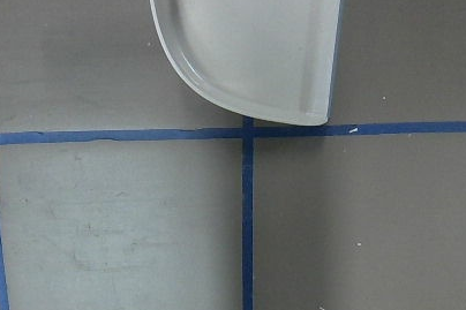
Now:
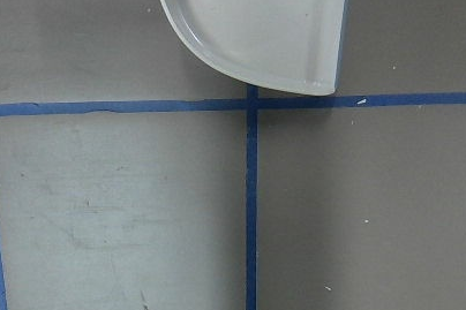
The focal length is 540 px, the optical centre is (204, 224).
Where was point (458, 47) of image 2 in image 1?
[446, 78]
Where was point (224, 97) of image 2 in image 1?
[221, 126]
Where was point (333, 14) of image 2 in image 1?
[325, 47]
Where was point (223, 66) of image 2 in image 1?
[219, 98]
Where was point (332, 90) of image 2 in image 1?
[325, 120]
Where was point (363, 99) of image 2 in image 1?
[355, 128]
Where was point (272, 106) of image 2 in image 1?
[267, 135]
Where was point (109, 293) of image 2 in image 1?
out of view
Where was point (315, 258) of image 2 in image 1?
[309, 280]
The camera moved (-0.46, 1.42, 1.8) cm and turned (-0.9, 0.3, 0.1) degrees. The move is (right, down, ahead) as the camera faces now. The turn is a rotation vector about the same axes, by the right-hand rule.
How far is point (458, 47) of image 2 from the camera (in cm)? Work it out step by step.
Match in image 1: (446, 78)
Lens distortion: small
Corrected for the turn = (446, 78) rotated by (0.9, -0.3, -0.1) degrees = (443, 69)
Shift in y = 69 - 47 = 22 px
Pixels from centre = 69 - 224 = -155 px
Depth = (focal length * move down - pixels from centre * move ahead) / shift = (540 * 1.42 - (-155) * 1.8) / 22 = (766.8 - (-279)) / 22 = 1045.8 / 22 = 47.5 cm
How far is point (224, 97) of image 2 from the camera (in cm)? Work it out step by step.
Match in image 1: (221, 126)
Lens distortion: small
Corrected for the turn = (221, 126) rotated by (0.9, -0.3, -0.1) degrees = (218, 117)
Shift in y = 117 - 97 = 20 px
Pixels from centre = 117 - 224 = -107 px
Depth = (focal length * move down - pixels from centre * move ahead) / shift = (540 * 1.42 - (-107) * 1.8) / 20 = (766.8 - (-192.6)) / 20 = 959.4 / 20 = 48.0 cm
